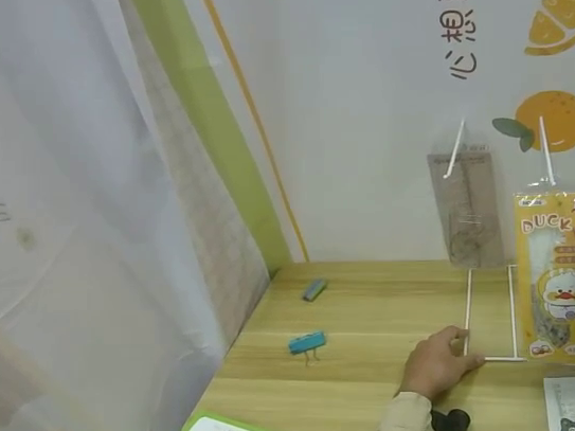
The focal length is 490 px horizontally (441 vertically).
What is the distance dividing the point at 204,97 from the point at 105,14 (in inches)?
5.46

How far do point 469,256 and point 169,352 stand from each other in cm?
43.1

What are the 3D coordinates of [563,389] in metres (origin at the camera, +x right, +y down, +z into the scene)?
(0.326, 0.238, 0.536)

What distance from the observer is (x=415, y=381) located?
0.53m

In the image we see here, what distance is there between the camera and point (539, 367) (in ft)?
1.84

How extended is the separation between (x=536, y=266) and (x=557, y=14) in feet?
1.06

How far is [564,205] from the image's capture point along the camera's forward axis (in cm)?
46.0

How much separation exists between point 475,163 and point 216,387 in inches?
19.13

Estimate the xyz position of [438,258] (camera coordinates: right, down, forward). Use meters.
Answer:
(0.262, 0.085, 0.845)

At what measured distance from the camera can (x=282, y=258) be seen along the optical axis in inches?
35.59

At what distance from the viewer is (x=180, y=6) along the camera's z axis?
59.4 centimetres

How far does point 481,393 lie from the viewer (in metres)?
0.57

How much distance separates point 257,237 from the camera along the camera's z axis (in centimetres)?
84.6

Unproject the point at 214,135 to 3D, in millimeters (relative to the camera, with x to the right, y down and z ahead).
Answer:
(-90, -116, 695)

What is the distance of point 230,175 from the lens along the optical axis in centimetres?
74.0

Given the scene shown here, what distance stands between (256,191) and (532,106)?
1.376 ft

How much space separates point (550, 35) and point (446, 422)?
1.671 ft

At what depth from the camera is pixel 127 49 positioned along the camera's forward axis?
0.58 metres
